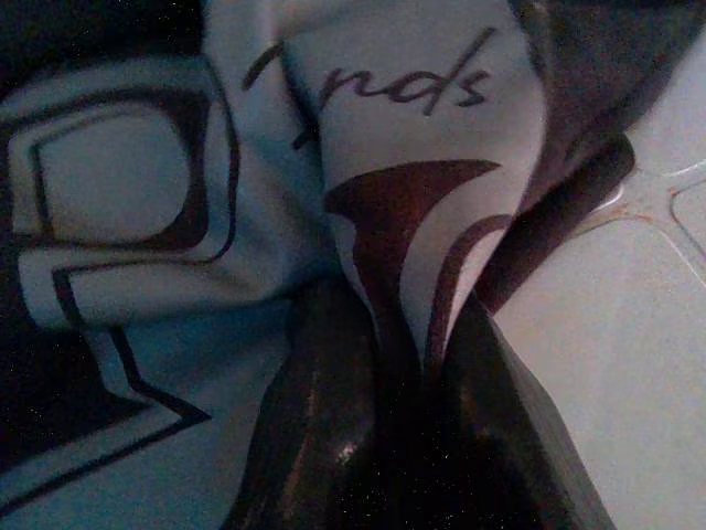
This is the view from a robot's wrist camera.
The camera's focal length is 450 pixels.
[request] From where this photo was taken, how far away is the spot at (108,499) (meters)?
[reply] approx. 0.079 meters
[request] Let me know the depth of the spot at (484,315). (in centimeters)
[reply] approx. 6.4 centimeters
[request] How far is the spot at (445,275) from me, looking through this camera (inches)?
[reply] approx. 2.5 inches
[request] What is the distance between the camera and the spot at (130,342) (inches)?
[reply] approx. 3.5 inches
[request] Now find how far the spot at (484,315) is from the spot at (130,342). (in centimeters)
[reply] approx. 6.8 centimeters
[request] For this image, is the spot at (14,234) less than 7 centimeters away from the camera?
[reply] no
